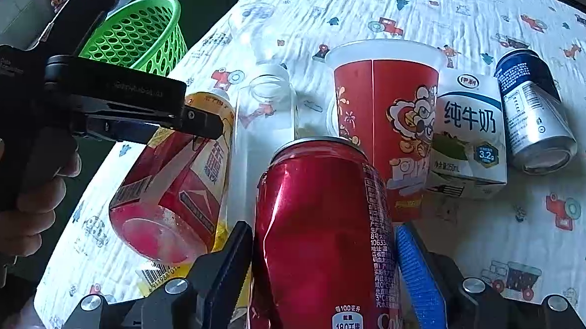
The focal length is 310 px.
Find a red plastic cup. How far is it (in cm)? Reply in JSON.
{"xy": [385, 81], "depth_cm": 18.1}
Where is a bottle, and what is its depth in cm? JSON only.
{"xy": [266, 101], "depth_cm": 31.0}
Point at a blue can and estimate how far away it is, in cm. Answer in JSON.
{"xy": [542, 143], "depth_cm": 19.1}
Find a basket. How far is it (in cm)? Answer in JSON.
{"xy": [142, 36], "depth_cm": 53.9}
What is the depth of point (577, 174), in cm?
22.4
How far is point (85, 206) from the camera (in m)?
0.276
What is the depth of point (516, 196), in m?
0.227
